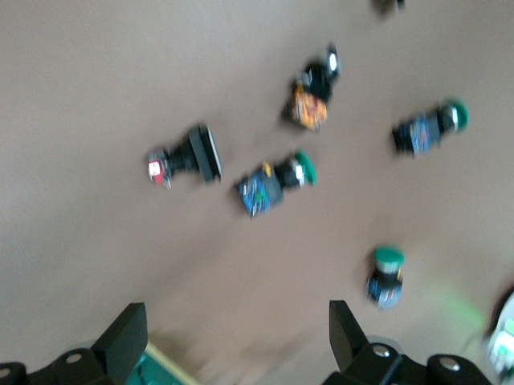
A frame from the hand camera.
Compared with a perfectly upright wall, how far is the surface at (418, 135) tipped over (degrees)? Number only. 81
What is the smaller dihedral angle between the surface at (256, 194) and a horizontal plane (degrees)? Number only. 7
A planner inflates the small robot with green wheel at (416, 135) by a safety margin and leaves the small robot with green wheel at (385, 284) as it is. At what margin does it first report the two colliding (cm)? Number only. 12.5
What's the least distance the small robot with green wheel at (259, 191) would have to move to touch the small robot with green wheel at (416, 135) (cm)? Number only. 12.0
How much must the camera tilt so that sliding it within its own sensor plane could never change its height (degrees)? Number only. 25
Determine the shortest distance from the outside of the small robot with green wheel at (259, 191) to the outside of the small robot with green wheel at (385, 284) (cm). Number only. 15.1
